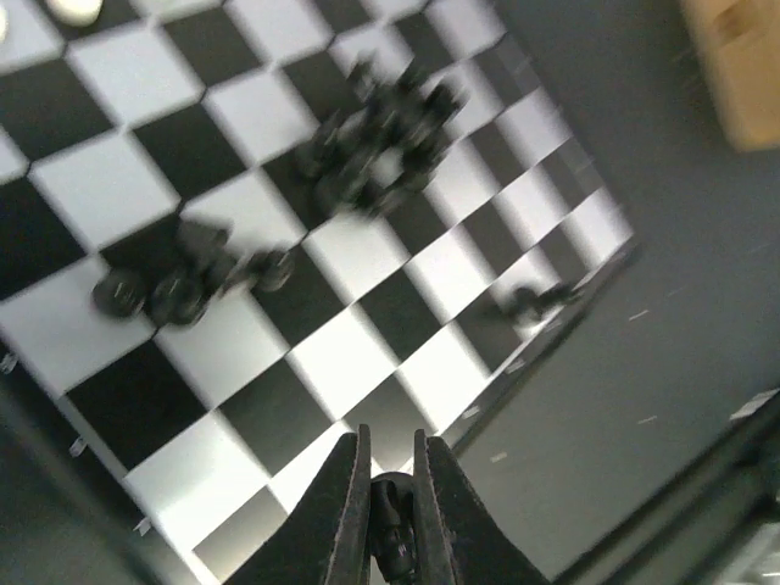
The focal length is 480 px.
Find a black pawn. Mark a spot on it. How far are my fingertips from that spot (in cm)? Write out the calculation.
Where the fingertips would meet: at (394, 461), depth ≈ 9.6 cm
Black pawn: at (120, 293), depth ≈ 15.0 cm
Ahead = object depth - fingertip depth = 15.0 - 9.6 = 5.4 cm
Right of the fingertips ≈ -8.6 cm
Down from the fingertips ≈ -3.4 cm
Distance = √(ahead² + right² + down²) = √(5.4² + (-8.6)² + (-3.4)²) = 10.7 cm
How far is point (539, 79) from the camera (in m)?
0.26
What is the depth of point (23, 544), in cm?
14.3
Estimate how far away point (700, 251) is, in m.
0.32
